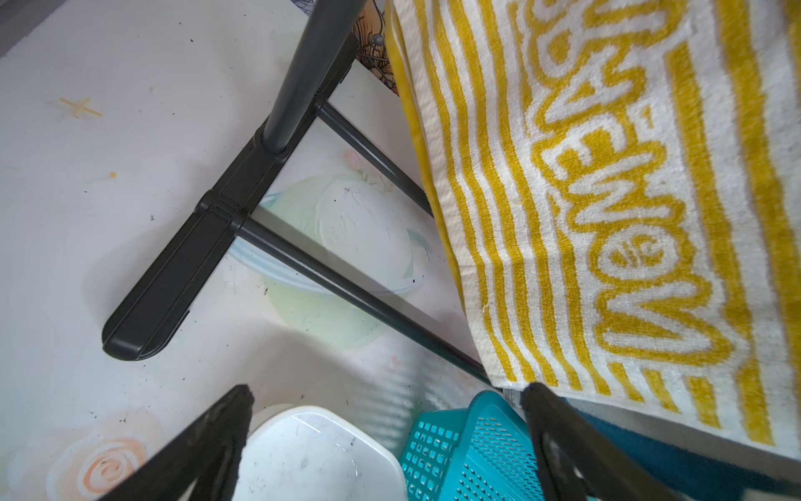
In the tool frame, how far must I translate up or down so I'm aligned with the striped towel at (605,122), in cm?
7.5 centimetres up

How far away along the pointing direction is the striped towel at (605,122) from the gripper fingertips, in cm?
8.6 centimetres

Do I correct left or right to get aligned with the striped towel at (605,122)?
Right

